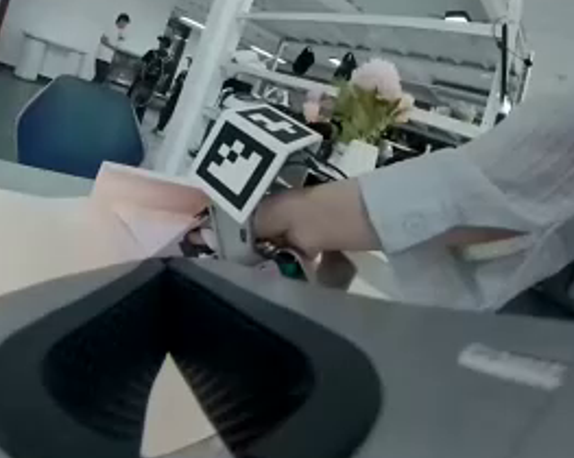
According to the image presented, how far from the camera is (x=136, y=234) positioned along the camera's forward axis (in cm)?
38.3

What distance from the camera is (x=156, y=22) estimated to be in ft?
13.85

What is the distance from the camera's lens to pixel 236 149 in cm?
24.6

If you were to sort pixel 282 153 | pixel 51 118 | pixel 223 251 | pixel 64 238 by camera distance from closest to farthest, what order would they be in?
pixel 282 153, pixel 223 251, pixel 64 238, pixel 51 118

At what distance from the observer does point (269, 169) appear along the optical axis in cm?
23.9

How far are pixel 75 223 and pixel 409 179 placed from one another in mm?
337

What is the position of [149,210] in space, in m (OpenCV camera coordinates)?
(-0.189, -0.018, 0.448)

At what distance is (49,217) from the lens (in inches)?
12.33

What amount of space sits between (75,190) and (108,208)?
6.4 cm

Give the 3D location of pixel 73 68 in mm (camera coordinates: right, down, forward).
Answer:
(-3152, -2292, 3827)

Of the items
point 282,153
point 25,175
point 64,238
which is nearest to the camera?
point 282,153

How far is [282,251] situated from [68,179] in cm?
34.9

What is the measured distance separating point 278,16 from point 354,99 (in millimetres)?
1903

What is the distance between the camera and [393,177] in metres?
0.26

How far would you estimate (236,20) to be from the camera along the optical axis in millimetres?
2335

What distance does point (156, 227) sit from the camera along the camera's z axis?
1.370ft

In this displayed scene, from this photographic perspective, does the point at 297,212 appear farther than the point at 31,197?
No

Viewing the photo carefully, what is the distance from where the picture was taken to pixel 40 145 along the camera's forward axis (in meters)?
0.82

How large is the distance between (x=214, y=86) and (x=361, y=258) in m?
2.27

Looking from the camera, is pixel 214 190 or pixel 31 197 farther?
pixel 31 197

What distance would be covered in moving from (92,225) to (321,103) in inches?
19.36

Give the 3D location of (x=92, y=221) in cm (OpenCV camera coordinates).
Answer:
(-22.7, 0.4, 36.0)

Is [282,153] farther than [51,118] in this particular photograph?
No
